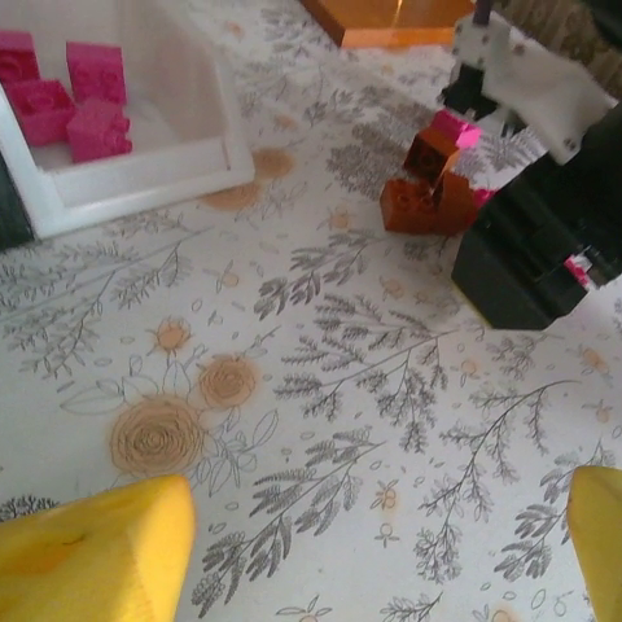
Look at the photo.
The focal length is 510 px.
Looking through the wrist camera, the vertical separation between the gripper's forward line and the orange-brown brick at pixel (x=434, y=154) is 0.013m up.
In the left-right direction, the orange-brown brick at pixel (x=434, y=154) is displaced from the claw by 0.044m right.
To bring the jaws onto the pink lego at pixel (x=8, y=51) vertically in the wrist view, the gripper should travel 0.082m up.
In the pointing direction, the distance still to close between the jaws and the pink brick at pixel (x=43, y=104) is 0.252m.
The off-center distance of the pink brick at pixel (x=43, y=104) from the gripper centerline is 0.198m left.
The hand-frame displacement from the fingertips to the white bin at pixel (x=189, y=152) is 0.103m left, 0.030m up and 0.219m forward.
To line up on the pink brick at pixel (x=43, y=104), the camera view shows the gripper should go up.
The left/right gap between the gripper fingers and the pink lego at pixel (x=8, y=51) measures 0.220m left.
